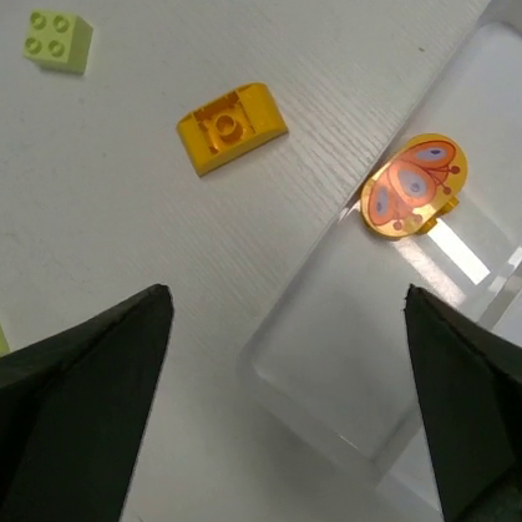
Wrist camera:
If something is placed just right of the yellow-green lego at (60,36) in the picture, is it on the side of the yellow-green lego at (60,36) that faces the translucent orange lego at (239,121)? yes
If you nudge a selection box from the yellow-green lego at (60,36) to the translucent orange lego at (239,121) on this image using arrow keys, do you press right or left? right
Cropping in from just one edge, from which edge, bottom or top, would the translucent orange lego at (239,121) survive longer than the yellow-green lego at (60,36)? top
